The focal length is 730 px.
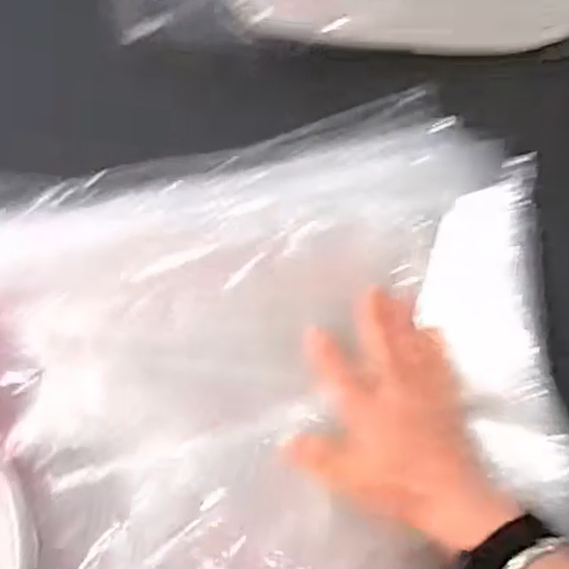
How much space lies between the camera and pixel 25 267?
0.469m

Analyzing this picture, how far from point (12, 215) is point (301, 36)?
234 mm

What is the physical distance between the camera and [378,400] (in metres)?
0.483

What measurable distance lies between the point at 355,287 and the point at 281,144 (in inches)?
4.33

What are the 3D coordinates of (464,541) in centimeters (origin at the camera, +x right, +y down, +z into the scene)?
(10.1, 14.5, 41.9)

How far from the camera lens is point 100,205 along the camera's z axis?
0.486 metres

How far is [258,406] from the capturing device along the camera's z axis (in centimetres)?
49.2

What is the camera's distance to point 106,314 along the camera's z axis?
1.569 feet

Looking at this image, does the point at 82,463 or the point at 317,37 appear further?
the point at 317,37

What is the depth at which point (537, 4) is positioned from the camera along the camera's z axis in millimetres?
508

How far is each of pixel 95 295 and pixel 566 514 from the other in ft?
1.064

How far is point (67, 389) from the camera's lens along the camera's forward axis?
1.528 feet

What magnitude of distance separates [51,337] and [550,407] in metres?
0.323

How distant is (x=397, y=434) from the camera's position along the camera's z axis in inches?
18.46

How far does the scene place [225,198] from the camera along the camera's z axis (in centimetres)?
49.4

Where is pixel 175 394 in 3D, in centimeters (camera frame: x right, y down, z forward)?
(-7.4, 7.4, 48.3)

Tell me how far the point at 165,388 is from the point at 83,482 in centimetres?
8.0

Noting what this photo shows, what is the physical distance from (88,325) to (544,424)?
300 mm

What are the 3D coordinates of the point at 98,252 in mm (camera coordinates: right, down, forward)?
(-125, -22, 481)
